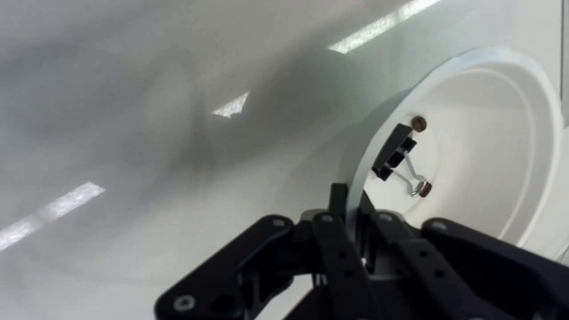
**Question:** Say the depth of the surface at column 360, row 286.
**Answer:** Looking through the camera, the surface at column 360, row 286 is about 8.3 cm away.

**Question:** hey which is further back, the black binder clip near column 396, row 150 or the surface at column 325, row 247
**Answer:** Measured from the camera, the farther of the black binder clip near column 396, row 150 and the surface at column 325, row 247 is the black binder clip near column 396, row 150.

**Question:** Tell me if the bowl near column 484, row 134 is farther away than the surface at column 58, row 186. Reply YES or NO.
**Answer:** YES

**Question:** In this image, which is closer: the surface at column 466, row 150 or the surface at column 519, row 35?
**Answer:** Between the surface at column 466, row 150 and the surface at column 519, row 35, the lens is nearest to the surface at column 466, row 150.

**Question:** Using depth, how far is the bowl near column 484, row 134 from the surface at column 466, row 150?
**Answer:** Measured in 3D, the distance from the bowl near column 484, row 134 to the surface at column 466, row 150 is 1.6 cm.

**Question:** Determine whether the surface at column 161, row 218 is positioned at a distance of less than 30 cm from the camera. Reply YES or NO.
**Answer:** YES

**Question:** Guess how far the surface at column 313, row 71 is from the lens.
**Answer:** The surface at column 313, row 71 lies at roughly 20.4 cm from the camera.

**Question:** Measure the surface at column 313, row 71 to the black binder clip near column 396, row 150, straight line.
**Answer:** The 3D distance between the surface at column 313, row 71 and the black binder clip near column 396, row 150 comes to 7.3 cm.

